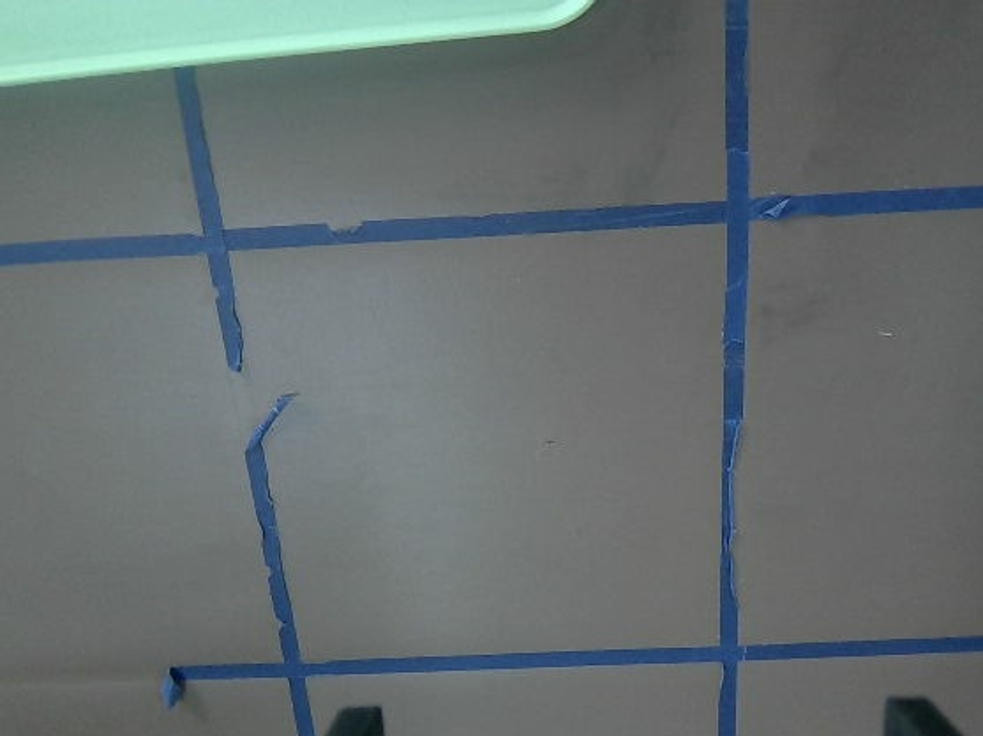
The rectangular mint-green tray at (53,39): lateral and vertical shift needed to align the TCP?
a. left 0.24 m, then up 0.20 m
b. right 0.24 m, then up 0.20 m
c. left 0.24 m, then down 0.20 m
d. right 0.24 m, then down 0.20 m

a

Determine the axial distance between the fingertips and the rectangular mint-green tray.
a. 0.08 m
b. 0.13 m
c. 0.21 m
d. 0.05 m

c

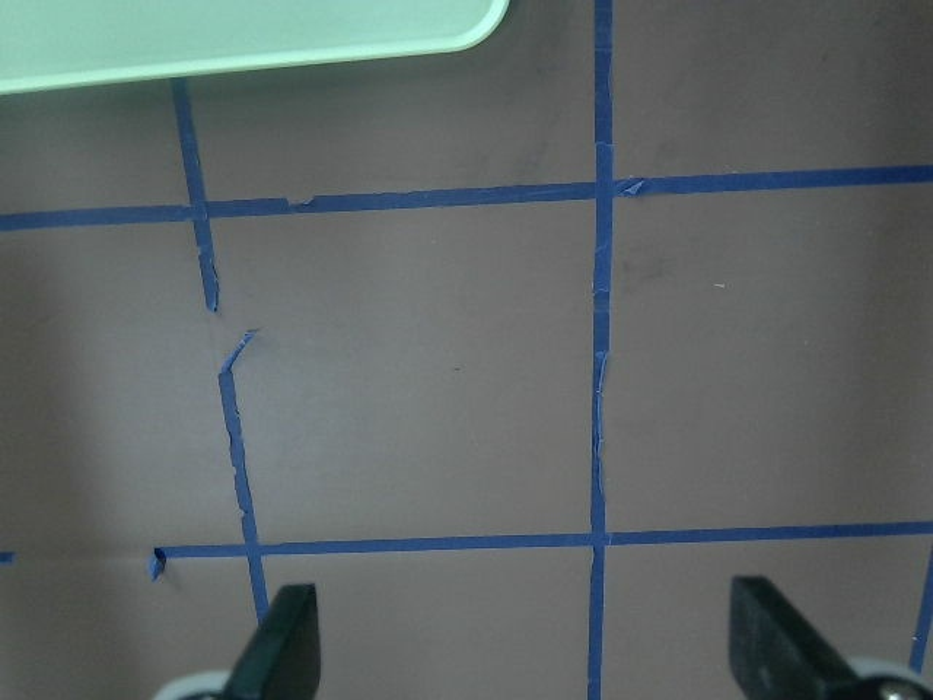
The rectangular mint-green tray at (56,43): lateral and vertical shift needed to align the TCP?
a. left 0.25 m, then down 0.21 m
b. left 0.25 m, then up 0.21 m
c. right 0.25 m, then down 0.21 m
d. right 0.25 m, then up 0.21 m

b

Determine the axial distance between the fingertips and the rectangular mint-green tray.
a. 0.05 m
b. 0.11 m
c. 0.24 m

c

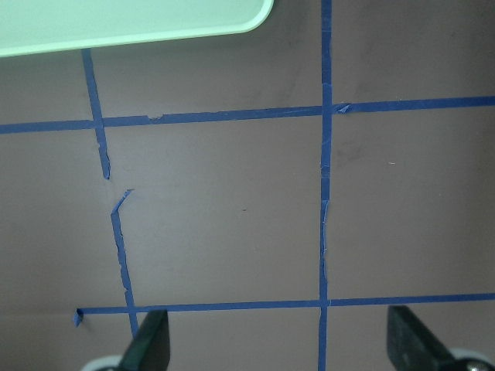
The rectangular mint-green tray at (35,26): lateral and vertical shift needed to align the TCP?
a. left 0.23 m, then up 0.20 m
b. right 0.23 m, then down 0.20 m
c. left 0.23 m, then down 0.20 m
d. right 0.23 m, then up 0.20 m

a

Determine the axial distance between the fingertips and the rectangular mint-green tray.
a. 0.03 m
b. 0.21 m
c. 0.05 m
d. 0.10 m

b

